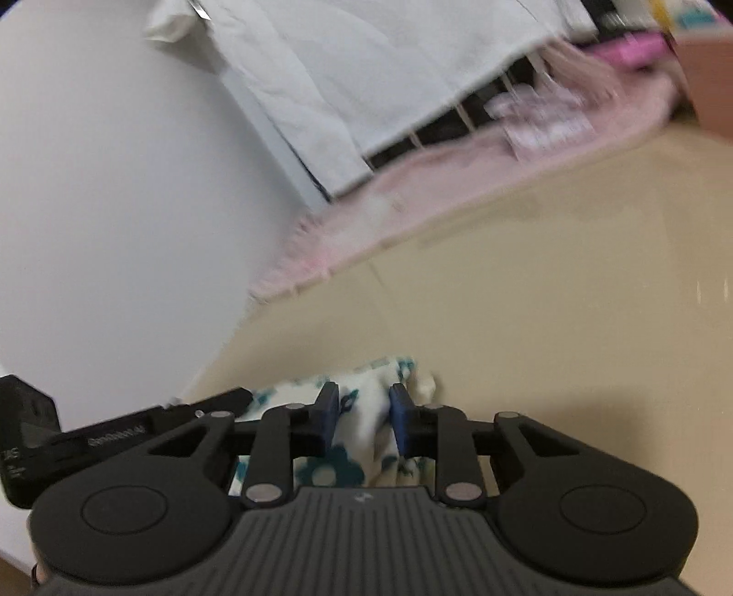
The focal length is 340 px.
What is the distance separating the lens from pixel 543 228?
1.011 feet

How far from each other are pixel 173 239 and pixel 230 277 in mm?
146

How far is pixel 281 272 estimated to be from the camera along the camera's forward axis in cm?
71.2

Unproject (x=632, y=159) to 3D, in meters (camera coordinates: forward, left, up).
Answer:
(0.302, -0.338, 0.193)

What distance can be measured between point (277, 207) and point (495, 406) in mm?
827

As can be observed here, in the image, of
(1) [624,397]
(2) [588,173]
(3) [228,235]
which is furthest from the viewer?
(3) [228,235]

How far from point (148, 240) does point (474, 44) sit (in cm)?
72.2

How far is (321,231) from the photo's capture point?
2.463 ft

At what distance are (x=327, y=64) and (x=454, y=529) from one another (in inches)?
31.76

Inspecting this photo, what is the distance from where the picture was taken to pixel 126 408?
411 millimetres

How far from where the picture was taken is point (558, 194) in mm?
345

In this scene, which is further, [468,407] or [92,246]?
[92,246]

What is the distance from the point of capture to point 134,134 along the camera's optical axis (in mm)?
528

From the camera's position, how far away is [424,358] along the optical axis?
259 mm

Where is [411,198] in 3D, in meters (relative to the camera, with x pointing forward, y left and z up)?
(0.580, -0.082, 0.202)

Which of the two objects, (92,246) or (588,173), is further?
(92,246)

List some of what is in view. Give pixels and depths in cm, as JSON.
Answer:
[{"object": "white wall", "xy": [115, 184], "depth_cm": 47.7}]

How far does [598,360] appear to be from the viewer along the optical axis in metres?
0.16
